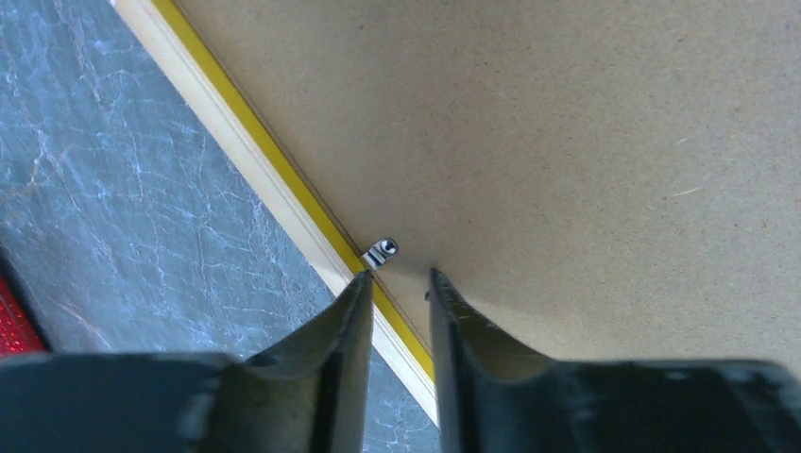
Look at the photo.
fingers to the small metal clip forward along the approach axis ... 1.0cm
the red glittery tube side relative to gripper (left/right) ... left
finger-to-plain brown backing board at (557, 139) gap ... 7.1cm
lateral gap from the jaws to the small metal clip ... left by 0.7cm
